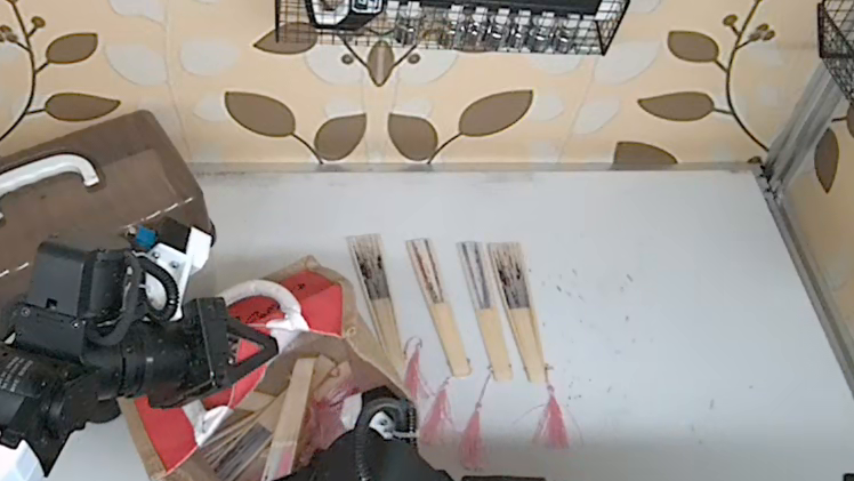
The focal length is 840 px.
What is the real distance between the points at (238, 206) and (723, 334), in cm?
67.3
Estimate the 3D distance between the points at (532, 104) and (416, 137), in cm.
16.9
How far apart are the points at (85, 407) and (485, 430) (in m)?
0.55
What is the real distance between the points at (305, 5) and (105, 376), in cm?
46.4
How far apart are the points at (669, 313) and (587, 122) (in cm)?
29.8
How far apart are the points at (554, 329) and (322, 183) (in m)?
0.39
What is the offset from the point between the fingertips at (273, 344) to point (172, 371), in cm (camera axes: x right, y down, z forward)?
-7.0, 1.1, -9.4
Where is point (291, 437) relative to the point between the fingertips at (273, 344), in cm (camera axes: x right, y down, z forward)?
1.3, 9.6, 7.7
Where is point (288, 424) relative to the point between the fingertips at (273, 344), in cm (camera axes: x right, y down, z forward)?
0.8, 8.8, 9.6
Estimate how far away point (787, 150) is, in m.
1.20
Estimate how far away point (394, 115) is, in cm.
119.5
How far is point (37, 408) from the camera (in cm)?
50.8
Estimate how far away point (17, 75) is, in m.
1.15
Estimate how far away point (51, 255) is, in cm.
55.3
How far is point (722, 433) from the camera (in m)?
0.96
